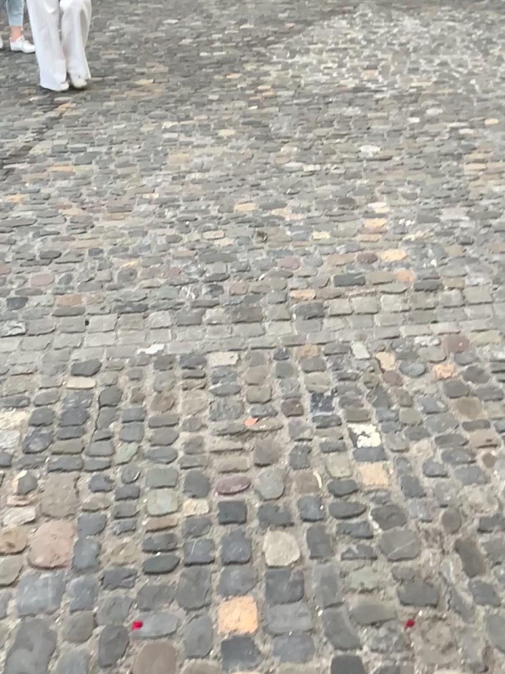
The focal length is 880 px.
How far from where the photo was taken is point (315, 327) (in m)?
3.13

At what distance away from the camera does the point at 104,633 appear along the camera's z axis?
1909mm

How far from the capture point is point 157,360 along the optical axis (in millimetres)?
2983

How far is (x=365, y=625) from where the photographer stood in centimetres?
189

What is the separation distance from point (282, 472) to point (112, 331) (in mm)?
1050

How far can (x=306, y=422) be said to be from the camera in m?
2.61

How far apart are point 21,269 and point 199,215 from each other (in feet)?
2.85

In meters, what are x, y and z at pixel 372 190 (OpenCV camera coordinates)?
(0.58, -0.70, 4.25)

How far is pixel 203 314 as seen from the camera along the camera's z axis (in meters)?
3.26

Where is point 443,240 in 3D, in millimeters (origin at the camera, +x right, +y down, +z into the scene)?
(813, -410, 3727)

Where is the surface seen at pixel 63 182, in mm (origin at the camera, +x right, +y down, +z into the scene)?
(-957, -779, 4545)

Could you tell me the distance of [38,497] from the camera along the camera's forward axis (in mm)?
2357

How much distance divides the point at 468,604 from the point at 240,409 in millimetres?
997

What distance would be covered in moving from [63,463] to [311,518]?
740 millimetres

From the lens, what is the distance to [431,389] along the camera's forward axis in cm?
273

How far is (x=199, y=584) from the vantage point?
2.03 meters
